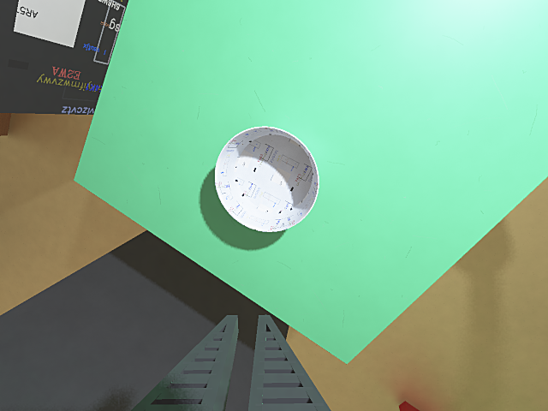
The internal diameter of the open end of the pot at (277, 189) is 5.1 inches.
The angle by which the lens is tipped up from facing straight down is 21 deg.
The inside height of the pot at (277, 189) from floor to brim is 2.0 inches.
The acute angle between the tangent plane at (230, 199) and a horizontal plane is 79 deg.
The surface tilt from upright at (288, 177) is 90 deg.
